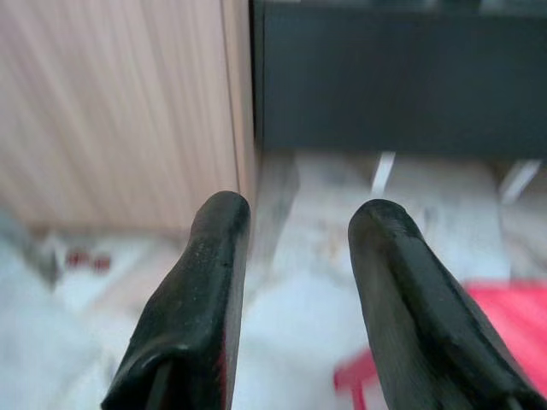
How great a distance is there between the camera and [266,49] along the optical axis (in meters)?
0.649

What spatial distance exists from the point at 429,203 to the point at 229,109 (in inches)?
28.50

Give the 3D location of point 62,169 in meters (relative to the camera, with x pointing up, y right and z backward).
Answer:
(0.073, -0.425, -0.681)

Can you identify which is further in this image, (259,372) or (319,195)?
(319,195)

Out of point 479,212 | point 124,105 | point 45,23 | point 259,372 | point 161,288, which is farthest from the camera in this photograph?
point 479,212

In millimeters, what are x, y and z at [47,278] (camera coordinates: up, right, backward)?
(-175, -556, -831)

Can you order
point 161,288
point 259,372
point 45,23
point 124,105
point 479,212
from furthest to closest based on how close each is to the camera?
point 479,212, point 259,372, point 124,105, point 45,23, point 161,288

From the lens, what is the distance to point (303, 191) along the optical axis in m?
1.040

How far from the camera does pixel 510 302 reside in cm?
35.9

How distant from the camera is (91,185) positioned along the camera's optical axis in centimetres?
71.5

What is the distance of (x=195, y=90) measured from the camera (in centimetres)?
53.6

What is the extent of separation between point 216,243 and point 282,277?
0.799 m

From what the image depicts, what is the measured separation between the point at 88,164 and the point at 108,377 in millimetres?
432

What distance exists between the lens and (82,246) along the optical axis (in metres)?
0.886

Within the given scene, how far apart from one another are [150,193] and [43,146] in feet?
0.689

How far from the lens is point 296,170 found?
1.100 metres

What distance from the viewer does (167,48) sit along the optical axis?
19.14 inches

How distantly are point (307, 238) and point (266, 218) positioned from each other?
130mm

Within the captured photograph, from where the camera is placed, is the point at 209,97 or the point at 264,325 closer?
the point at 209,97

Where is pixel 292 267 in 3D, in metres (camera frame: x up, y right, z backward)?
(-0.156, 0.042, -0.871)

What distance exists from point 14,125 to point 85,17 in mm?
273

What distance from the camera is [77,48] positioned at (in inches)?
19.31
